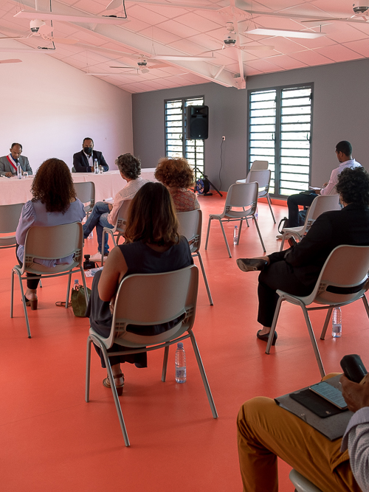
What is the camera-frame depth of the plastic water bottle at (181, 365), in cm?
312.9
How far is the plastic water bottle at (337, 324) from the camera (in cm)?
383.8
